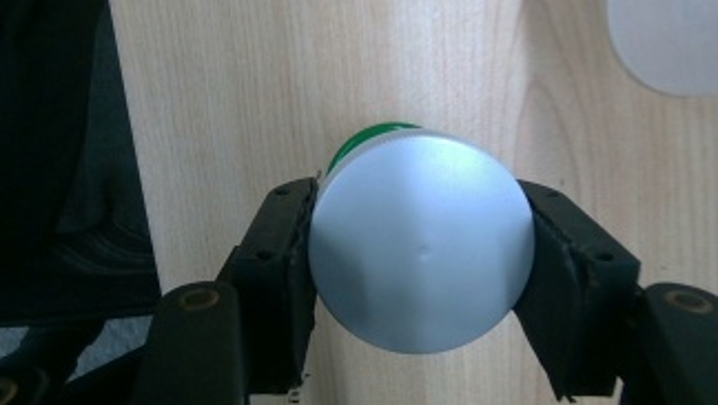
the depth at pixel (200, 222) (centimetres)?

16.5 cm

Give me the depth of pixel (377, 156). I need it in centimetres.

8.2 cm

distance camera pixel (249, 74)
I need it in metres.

0.156 m

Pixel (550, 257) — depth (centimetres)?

8.1 cm

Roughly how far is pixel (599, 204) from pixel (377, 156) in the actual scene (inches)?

4.5 in

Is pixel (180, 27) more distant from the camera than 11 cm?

yes

